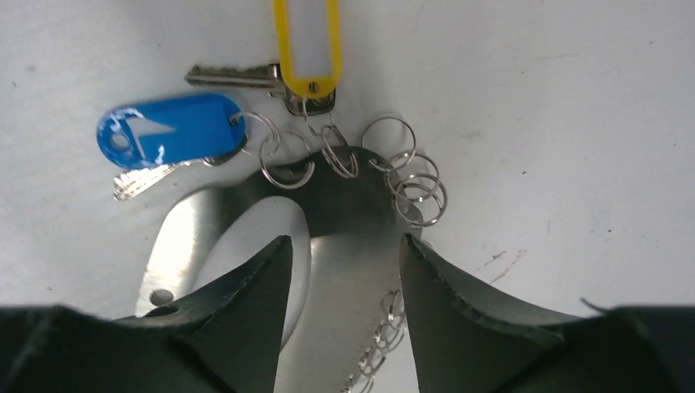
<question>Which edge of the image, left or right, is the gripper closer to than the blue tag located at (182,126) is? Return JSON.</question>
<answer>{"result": "right"}</answer>
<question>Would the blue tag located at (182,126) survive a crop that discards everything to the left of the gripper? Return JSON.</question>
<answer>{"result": "no"}</answer>
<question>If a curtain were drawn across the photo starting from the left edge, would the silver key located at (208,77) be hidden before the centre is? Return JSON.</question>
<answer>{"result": "yes"}</answer>
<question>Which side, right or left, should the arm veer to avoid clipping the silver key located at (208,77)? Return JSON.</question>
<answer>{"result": "right"}</answer>
